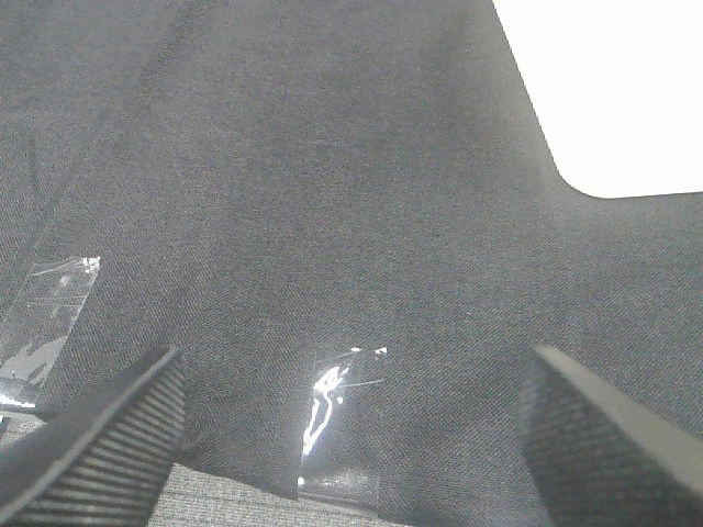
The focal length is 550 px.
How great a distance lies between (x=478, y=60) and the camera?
50.3 cm

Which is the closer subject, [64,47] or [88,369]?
[88,369]

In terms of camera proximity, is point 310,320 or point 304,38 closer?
point 310,320

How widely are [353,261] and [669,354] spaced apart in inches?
8.29

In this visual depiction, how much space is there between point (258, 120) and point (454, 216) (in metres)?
0.18

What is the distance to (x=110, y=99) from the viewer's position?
0.47 meters

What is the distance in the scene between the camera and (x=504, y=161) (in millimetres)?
437

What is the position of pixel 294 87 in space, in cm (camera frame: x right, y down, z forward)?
(-5.0, -13.8, 48.4)

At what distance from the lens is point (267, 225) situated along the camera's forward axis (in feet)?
1.32

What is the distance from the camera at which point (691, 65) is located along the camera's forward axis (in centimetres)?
48.6

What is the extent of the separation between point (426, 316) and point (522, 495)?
0.382 feet

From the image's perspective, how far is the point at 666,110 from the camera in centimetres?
45.9

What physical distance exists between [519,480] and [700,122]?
0.33m

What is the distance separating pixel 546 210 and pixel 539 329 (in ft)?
0.32

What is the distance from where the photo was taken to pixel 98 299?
36.9 centimetres

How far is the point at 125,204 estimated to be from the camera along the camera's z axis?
412 millimetres

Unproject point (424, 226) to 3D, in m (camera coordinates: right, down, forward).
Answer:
(0.054, -0.013, 0.404)

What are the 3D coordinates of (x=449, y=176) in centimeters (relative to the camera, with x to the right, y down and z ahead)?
(7.7, -5.4, 43.0)

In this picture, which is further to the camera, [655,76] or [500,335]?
[655,76]

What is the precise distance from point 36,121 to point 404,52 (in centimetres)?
32.2

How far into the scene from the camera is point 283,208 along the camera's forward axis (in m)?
0.41
